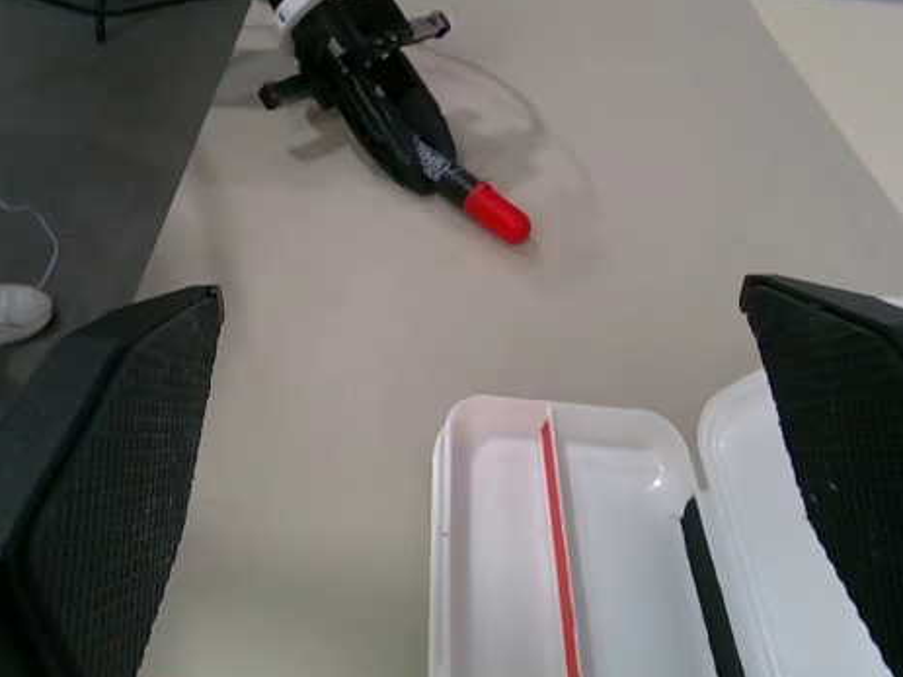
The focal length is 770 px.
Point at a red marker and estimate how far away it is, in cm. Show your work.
Pixel: (459, 186)
Edges: (417, 154), (528, 237)
Apparent size = √((528 − 417)² + (237 − 154)²) = 139 px
Actual size ≈ 7.0 cm
Distance = focal length × actual size ÷ apparent size = 770 × 7.0 ÷ 139 = 38.8 cm
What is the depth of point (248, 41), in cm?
49.0
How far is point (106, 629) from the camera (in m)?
0.067
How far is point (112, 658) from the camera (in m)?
0.068
